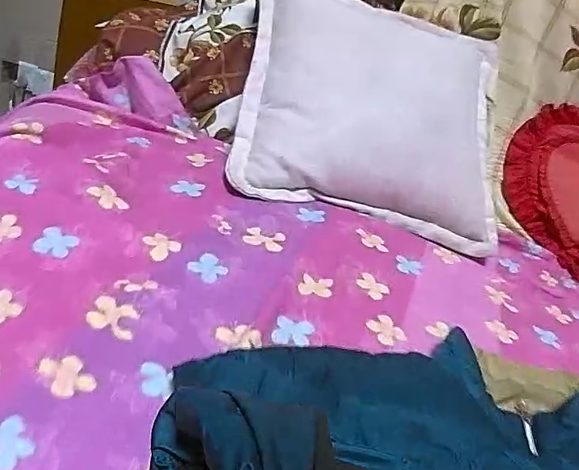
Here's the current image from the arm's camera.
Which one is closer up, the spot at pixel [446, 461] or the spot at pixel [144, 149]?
the spot at pixel [446, 461]
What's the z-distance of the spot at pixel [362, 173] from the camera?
636 mm
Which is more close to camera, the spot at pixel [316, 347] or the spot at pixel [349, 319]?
the spot at pixel [316, 347]
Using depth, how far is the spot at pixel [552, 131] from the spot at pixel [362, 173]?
492 mm
